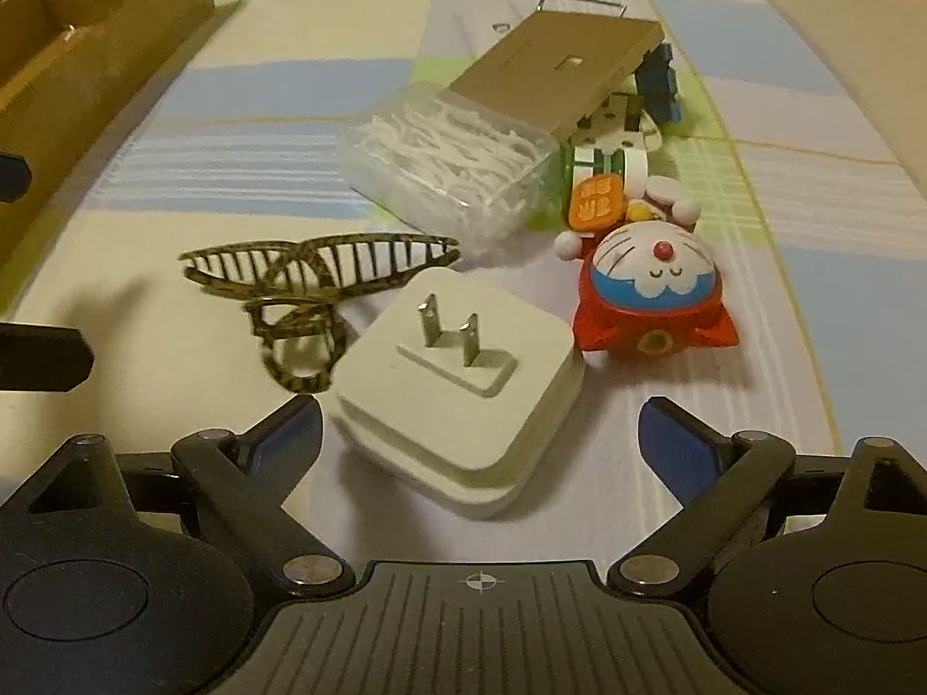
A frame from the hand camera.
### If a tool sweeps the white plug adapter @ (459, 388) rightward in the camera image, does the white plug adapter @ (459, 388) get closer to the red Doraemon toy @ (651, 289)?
yes

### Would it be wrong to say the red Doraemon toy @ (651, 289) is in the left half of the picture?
yes

